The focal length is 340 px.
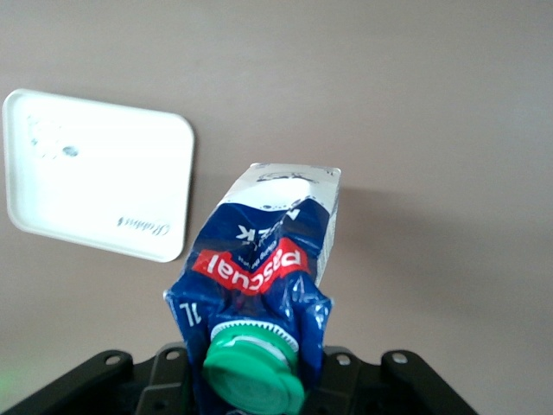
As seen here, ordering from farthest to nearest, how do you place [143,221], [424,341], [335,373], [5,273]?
[5,273]
[143,221]
[424,341]
[335,373]

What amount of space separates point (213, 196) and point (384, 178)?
0.789ft

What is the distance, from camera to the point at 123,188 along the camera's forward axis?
51.1cm

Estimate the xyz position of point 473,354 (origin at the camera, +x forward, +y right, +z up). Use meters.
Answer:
(0.470, 0.276, -0.207)

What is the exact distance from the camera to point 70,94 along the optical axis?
0.50 meters

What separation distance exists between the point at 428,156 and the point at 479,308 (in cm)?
22.1

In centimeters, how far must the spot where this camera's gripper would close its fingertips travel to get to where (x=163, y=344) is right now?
47.0

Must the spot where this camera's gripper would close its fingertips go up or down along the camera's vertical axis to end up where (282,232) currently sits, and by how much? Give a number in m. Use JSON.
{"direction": "up", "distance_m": 0.050}

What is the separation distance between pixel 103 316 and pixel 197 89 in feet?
1.36

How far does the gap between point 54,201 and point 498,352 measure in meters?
0.71

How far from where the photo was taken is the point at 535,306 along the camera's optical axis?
441 millimetres

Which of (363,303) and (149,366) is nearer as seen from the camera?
(149,366)

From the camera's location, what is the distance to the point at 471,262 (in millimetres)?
443

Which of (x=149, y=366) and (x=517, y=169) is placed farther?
(x=517, y=169)

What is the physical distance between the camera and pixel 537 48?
14.96 inches

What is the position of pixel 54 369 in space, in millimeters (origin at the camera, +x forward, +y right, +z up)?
(620, -421, -301)

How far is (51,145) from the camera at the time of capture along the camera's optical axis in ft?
1.70

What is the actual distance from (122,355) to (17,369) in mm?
736

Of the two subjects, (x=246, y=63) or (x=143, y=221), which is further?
(x=143, y=221)

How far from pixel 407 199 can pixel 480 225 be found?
0.10 metres

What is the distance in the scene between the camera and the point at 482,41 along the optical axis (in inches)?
15.26

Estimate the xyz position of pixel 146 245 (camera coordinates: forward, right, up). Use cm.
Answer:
(52.6, -20.8, -5.7)

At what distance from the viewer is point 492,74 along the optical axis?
393mm

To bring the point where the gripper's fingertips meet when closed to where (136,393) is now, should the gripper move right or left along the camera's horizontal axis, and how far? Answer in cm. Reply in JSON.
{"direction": "left", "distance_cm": 3.3}

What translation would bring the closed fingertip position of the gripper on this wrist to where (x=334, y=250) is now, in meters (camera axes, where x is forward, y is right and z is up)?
(0.310, 0.090, 0.001)

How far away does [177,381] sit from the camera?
0.10 metres

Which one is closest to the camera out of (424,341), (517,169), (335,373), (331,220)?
(335,373)
